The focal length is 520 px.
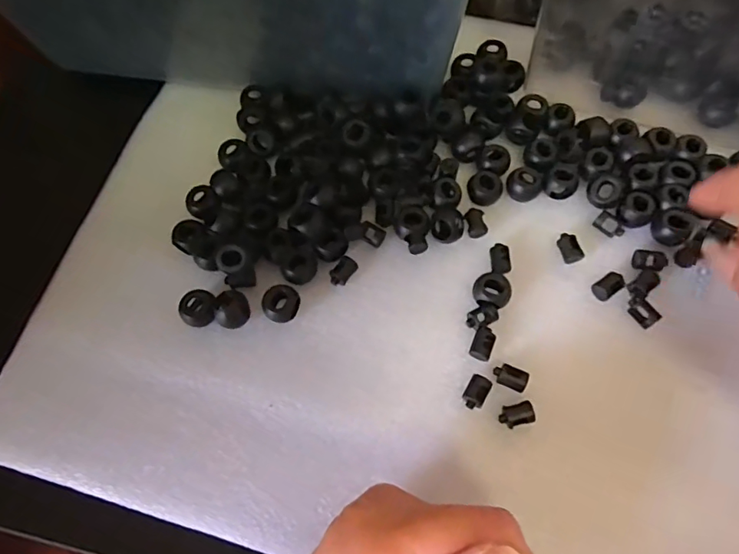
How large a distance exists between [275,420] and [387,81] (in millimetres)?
182

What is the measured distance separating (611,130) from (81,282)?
284 mm

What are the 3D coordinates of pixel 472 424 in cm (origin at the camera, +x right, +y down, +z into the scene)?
(4.5, 6.4, 22.9)

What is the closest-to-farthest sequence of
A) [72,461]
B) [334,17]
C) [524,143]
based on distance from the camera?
1. [72,461]
2. [334,17]
3. [524,143]

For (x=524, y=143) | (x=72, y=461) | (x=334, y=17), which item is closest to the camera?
(x=72, y=461)

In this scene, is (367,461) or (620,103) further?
(620,103)

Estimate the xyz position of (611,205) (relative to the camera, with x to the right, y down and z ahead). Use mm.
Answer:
(122, -36, 265)

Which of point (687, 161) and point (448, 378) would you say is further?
point (687, 161)

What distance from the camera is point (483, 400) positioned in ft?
0.76

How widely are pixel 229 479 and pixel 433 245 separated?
143 millimetres

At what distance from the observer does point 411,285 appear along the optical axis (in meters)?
0.26

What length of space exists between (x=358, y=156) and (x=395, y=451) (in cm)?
14.8

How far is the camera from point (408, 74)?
0.899 ft

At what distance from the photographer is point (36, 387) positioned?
246 mm

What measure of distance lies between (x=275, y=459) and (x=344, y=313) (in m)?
0.07

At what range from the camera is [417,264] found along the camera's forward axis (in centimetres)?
25.9

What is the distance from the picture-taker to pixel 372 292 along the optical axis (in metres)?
0.26

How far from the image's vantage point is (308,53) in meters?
0.28

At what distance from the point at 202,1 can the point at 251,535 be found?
26.0 cm

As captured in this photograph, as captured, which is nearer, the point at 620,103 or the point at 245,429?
the point at 245,429

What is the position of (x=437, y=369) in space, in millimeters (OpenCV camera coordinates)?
(31, 42, 240)

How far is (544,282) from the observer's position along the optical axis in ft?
0.83

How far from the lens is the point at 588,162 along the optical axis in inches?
10.78
